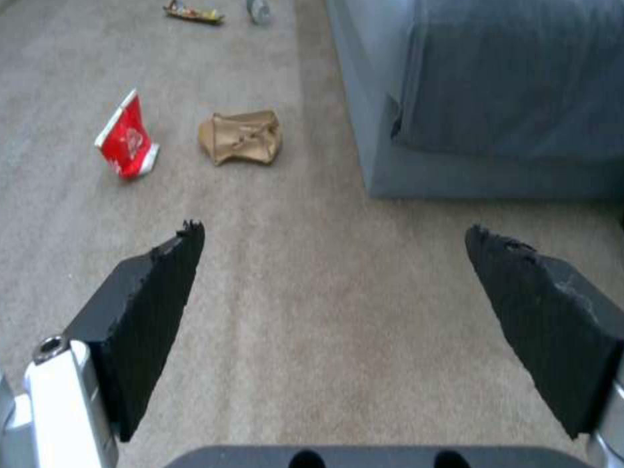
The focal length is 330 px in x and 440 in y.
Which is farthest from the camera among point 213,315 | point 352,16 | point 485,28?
point 352,16

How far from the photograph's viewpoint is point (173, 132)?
748mm

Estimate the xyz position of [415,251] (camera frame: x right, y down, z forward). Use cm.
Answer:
(18.7, 2.3, 58.6)

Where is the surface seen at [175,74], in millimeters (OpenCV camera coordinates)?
(-376, -331, 895)

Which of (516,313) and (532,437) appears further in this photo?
(532,437)

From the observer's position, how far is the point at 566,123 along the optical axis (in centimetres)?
50.1

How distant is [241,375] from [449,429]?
0.926ft

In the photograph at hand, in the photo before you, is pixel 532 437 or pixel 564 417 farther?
pixel 532 437

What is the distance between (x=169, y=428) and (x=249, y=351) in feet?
0.40

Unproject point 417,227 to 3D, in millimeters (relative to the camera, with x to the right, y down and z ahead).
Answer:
(200, -10, 619)

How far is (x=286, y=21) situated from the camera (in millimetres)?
1137

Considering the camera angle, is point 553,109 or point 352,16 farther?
point 352,16

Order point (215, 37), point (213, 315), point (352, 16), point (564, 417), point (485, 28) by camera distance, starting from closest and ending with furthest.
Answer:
point (564, 417) < point (485, 28) < point (213, 315) < point (352, 16) < point (215, 37)

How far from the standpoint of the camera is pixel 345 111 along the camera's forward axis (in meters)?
0.83

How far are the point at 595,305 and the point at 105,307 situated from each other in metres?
0.12

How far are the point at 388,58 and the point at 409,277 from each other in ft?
0.87

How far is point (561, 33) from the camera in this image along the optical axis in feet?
1.41

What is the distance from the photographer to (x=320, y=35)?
42.80 inches

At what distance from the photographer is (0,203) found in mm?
600

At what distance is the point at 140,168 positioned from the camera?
0.65 meters

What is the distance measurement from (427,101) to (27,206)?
71.2 centimetres

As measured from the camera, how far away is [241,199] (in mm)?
638

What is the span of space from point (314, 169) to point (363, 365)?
346 millimetres
